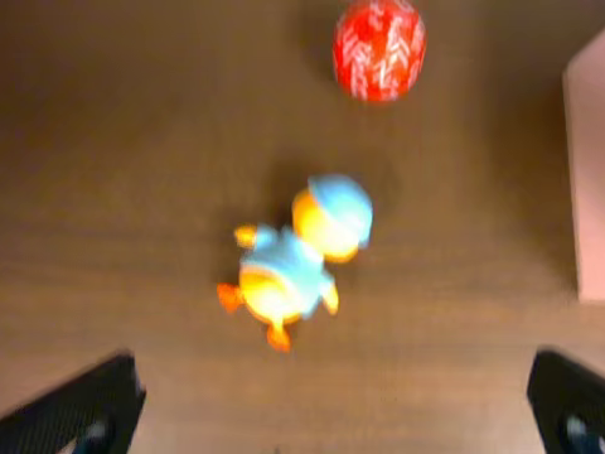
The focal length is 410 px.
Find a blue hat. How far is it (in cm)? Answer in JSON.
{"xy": [342, 197], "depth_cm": 26.7}
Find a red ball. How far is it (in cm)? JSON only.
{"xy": [381, 43], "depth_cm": 27.3}
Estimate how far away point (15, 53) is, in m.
0.33
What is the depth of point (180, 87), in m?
0.33
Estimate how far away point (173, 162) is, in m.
0.32
